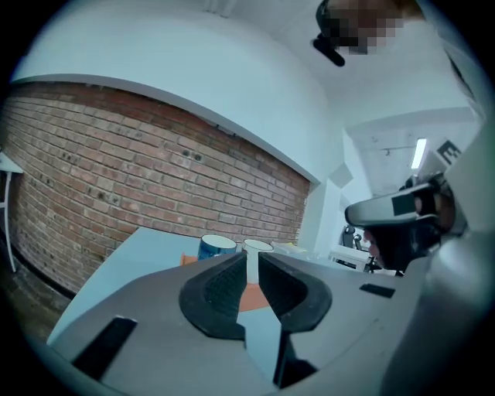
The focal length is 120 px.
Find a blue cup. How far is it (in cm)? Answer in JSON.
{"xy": [212, 245], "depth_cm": 19.8}
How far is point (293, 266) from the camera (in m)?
0.08
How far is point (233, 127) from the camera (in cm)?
59.9
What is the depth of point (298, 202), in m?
1.05
